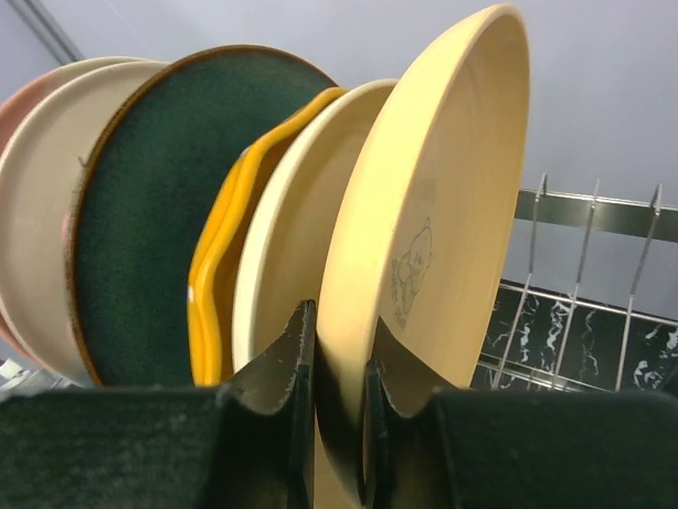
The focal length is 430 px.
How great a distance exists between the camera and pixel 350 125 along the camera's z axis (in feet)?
0.51

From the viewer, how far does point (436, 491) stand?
38mm

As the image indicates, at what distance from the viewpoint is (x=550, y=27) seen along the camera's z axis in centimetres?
35.1

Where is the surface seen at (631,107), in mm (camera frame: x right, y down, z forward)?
(255, -128, 370)

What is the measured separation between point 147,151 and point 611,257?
0.54 metres

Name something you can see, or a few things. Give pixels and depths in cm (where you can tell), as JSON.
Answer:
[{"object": "tan plate", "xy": [428, 207]}, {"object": "cream plate", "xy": [289, 241], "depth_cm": 13.8}]

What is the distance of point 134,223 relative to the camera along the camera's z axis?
0.18 metres

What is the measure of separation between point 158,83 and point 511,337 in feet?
1.81

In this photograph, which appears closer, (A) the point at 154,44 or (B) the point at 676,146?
(B) the point at 676,146

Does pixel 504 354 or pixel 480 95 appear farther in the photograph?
pixel 504 354

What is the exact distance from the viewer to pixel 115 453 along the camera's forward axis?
0.101 ft

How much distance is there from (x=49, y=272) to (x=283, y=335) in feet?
0.56

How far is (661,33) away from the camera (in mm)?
318

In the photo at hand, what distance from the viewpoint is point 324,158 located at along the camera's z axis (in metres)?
0.15

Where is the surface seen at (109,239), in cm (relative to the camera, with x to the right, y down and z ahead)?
(-8.9, -0.6, 16.8)

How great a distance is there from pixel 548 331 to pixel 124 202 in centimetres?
57.6

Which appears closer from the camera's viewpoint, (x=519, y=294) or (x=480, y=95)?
(x=480, y=95)

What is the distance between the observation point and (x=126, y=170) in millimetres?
170
